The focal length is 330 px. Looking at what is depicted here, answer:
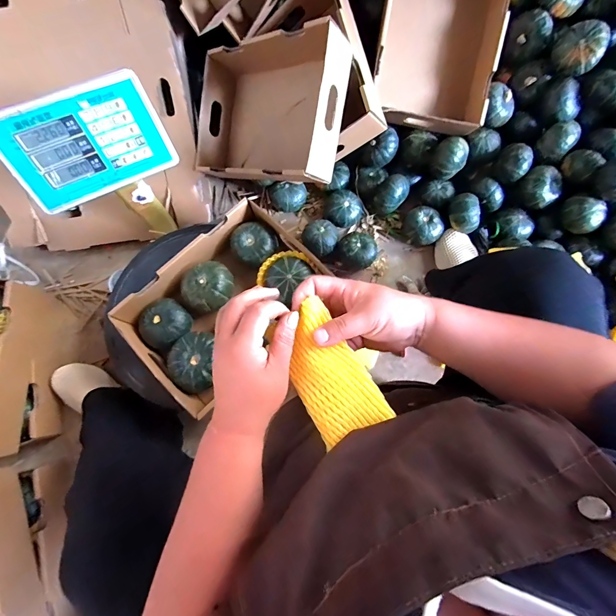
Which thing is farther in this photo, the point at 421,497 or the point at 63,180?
the point at 63,180

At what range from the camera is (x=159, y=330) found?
2.066ft

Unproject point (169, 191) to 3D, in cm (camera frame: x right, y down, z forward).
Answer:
(-33.8, -28.6, 81.9)

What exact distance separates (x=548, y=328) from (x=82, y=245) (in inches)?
39.16

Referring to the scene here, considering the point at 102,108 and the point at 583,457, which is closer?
the point at 583,457

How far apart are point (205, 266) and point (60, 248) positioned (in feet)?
1.601

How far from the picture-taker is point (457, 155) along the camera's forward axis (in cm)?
74.4

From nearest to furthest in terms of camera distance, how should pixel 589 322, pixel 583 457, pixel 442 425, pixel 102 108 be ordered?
pixel 583 457, pixel 442 425, pixel 589 322, pixel 102 108

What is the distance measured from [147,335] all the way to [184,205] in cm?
37.4

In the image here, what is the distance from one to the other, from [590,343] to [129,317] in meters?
0.684

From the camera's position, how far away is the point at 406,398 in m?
0.374

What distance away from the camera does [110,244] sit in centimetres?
88.7

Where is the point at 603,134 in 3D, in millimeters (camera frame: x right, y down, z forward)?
(679, -400, 732)

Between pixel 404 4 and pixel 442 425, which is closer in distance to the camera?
pixel 442 425

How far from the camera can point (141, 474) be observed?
1.656 feet

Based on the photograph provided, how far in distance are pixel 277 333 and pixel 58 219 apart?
0.849 metres

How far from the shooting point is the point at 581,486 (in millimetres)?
163

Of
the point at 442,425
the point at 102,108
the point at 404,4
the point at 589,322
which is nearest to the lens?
the point at 442,425

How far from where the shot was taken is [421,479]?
0.634 feet

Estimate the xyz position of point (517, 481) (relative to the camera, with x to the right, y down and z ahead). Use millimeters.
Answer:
(114, 93, 175)

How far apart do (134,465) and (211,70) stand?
0.823 metres

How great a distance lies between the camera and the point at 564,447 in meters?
0.182

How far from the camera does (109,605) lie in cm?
39.1
